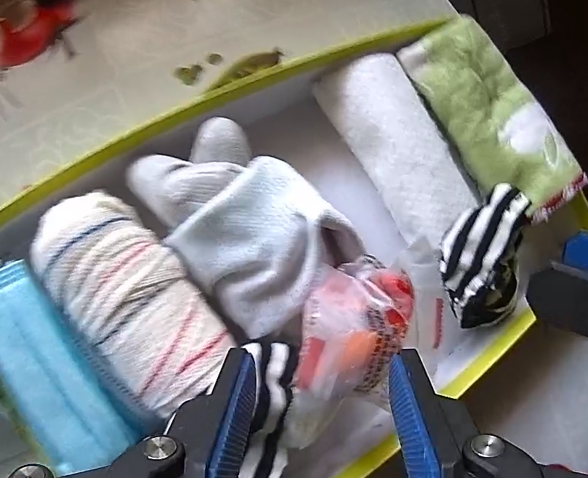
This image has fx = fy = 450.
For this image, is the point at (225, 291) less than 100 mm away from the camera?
no
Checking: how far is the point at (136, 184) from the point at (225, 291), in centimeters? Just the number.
5.2
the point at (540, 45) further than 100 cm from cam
no
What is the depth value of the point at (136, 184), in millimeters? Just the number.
159
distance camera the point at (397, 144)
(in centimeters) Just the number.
19.4
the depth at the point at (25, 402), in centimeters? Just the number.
11.6
